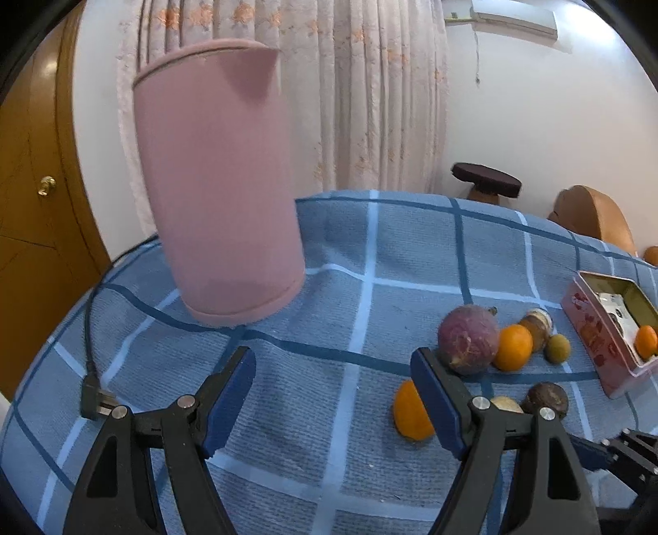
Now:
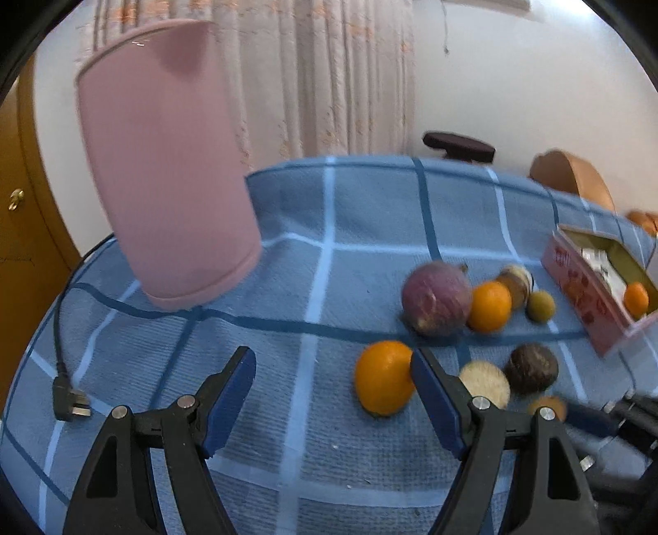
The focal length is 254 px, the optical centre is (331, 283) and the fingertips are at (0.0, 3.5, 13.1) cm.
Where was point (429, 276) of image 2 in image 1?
[465, 319]
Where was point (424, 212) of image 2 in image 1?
[458, 254]
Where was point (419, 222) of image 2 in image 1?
[453, 262]
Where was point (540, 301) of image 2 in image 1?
[557, 344]
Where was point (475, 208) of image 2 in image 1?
[505, 252]
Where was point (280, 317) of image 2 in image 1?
[324, 345]
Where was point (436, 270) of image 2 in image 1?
[471, 314]
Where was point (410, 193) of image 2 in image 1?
[447, 234]
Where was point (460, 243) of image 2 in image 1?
[489, 285]
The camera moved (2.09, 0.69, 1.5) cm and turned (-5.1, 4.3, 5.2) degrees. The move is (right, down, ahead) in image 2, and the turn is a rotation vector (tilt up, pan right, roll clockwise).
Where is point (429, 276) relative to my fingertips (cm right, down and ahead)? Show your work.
In image 1: (465, 319)
Lens distortion: too large to triangulate
Estimated depth ≈ 14.3 cm
Right of the camera ≈ 5.8 cm
Down from the camera ≈ -0.4 cm
Offset = (right, down, depth) − fingertips = (5.8, -0.4, 14.3) − (0.0, 3.5, 13.1) = (5.8, -3.9, 1.2) cm
Would the fingertips close on that exact spot? no
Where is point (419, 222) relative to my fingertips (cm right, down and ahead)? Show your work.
In image 1: (453, 262)
Lens distortion: small
Corrected for the turn = (453, 262) rotated by (5.1, -4.3, -5.2) degrees = (428, 230)
Parallax in x = 428 − 419 = 9 px, too small to triangulate
Estimated depth ≈ 25.0 cm
Right of the camera ≈ 9.3 cm
Down from the camera ≈ -6.5 cm
Offset = (right, down, depth) − fingertips = (9.3, -6.5, 25.0) − (0.0, 3.5, 13.1) = (9.3, -10.0, 11.9) cm
Would the fingertips close on that exact spot? no
